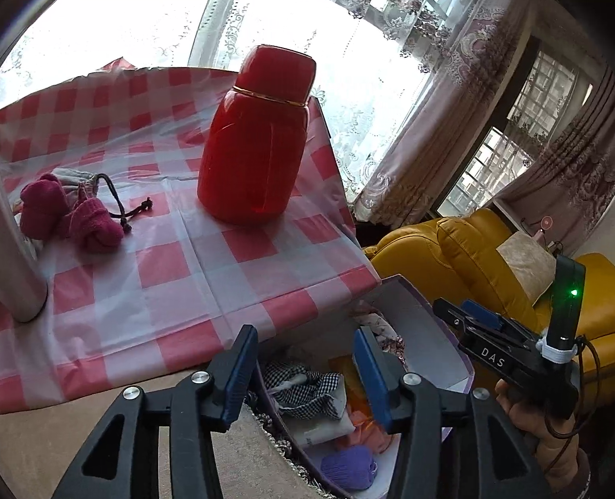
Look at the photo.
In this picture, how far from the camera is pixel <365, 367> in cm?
About 9.2 centimetres
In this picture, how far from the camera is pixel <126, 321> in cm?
About 17.3 centimetres
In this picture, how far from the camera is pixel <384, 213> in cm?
About 140.7 centimetres
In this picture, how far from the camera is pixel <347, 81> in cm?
About 74.5 centimetres
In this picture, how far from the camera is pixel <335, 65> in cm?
About 67.6 centimetres
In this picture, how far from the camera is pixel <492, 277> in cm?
About 48.2 centimetres
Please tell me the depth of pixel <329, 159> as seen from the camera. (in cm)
About 39.4 centimetres
